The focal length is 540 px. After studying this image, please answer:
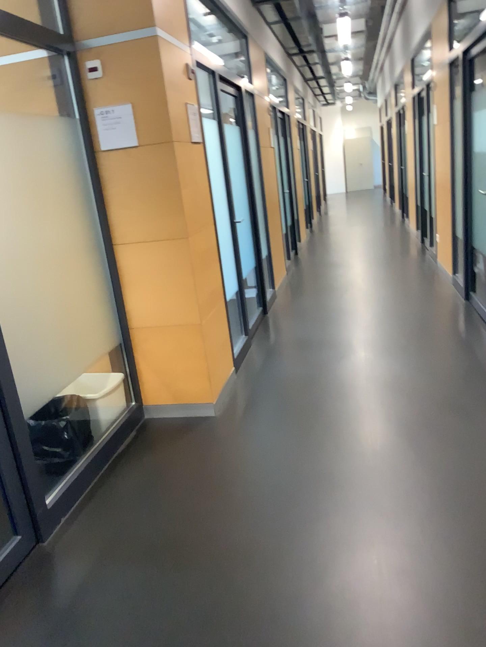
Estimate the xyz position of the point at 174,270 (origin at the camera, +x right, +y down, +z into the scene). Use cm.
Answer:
(-38, -28, 298)

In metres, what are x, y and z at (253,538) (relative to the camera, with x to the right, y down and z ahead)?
(0.04, 0.86, 2.13)

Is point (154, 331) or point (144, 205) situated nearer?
point (144, 205)

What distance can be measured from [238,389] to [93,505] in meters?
1.34

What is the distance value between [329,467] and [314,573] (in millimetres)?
693

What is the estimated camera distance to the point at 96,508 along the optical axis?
8.00 ft

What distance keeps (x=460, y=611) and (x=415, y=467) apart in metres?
0.81

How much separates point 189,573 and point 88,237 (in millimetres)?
1888

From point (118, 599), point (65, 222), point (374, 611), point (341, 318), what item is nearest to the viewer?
point (374, 611)

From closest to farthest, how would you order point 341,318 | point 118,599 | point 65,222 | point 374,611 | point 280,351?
1. point 374,611
2. point 118,599
3. point 65,222
4. point 280,351
5. point 341,318

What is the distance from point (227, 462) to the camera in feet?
8.87

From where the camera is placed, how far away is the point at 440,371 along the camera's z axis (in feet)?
11.3

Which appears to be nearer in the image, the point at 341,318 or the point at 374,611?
the point at 374,611

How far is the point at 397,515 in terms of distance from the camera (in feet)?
7.09

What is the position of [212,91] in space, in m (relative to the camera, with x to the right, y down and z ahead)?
(-0.22, -1.58, 3.69)

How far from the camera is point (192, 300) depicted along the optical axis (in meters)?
3.07

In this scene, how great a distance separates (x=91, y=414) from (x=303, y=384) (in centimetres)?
136

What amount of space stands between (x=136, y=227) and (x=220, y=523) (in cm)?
161

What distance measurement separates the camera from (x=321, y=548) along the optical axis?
6.65 feet

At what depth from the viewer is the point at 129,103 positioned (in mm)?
2783

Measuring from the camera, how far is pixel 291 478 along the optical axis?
251 centimetres

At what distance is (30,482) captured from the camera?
2197 mm

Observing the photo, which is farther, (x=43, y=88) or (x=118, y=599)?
(x=43, y=88)
